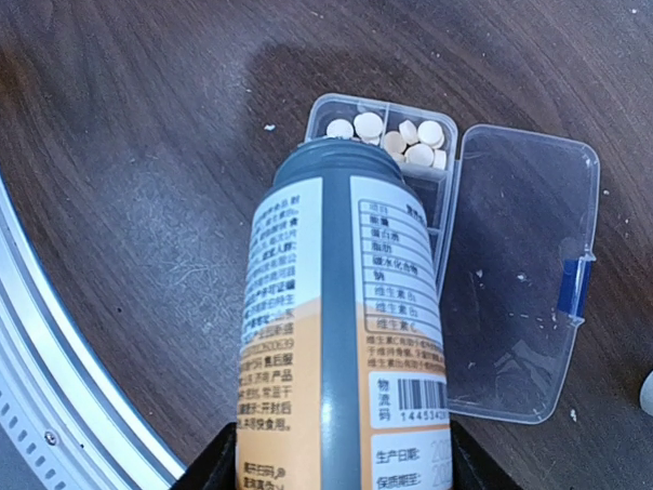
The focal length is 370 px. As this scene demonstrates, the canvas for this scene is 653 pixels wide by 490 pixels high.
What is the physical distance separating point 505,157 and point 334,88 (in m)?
0.090

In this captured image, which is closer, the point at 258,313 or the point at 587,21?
the point at 258,313

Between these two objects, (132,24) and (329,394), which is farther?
(132,24)

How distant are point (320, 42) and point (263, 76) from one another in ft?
0.112

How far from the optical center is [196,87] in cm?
17.2

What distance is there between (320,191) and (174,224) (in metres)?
0.112

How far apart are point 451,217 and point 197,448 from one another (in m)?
0.173

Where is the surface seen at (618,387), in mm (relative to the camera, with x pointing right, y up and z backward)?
(170, -84, -155)

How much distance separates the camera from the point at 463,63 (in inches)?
6.47

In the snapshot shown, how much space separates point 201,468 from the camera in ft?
0.221

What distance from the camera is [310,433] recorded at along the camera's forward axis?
0.061 m

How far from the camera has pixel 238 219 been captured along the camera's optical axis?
0.169 m

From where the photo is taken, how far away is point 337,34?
0.553 feet

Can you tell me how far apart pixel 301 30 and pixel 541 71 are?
132mm

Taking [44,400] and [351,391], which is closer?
[351,391]

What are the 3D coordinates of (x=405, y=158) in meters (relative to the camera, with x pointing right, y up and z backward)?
(0.035, 0.038, -0.157)

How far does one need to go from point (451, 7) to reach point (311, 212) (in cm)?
16.4

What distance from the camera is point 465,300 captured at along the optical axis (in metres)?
0.162

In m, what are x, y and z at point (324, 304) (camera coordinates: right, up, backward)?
(0.000, -0.012, -0.073)

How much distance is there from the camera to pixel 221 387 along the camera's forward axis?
0.168 metres

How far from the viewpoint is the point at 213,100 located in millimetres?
171
